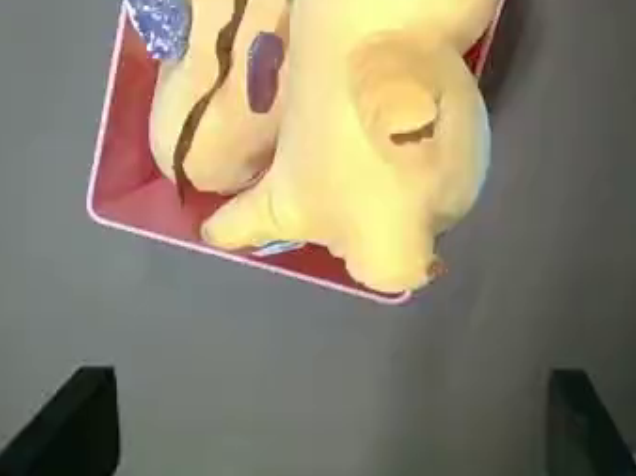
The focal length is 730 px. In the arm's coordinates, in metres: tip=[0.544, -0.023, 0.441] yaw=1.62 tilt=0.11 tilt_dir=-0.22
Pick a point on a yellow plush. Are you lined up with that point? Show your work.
Yellow plush: at (382, 147)
Going straight down, the gripper lands at: (379, 142)
Gap right in the image ≈ 0.002 m
Gap up in the image ≈ -0.003 m
Image right, in the arm's axes = (cos(yaw), sin(yaw)) = (cos(1.62), sin(1.62)) = (-0.049, 0.999)
Image up, in the arm's axes = (-sin(yaw), cos(yaw)) = (-0.999, -0.049)
Move = gap right · image right + gap up · image up = 0.002 · (-0.049, 0.999) + (-0.003) · (-0.999, -0.049) = (0.003, 0.002) m
New position = tip + move = (0.544, -0.023) + (0.003, 0.002) = (0.547, -0.021) m
Distance to move = √(0.003² + 0.002²) = 0.004 m
Lined up (within 0.02 m)? 0.004 < 0.02, so yes
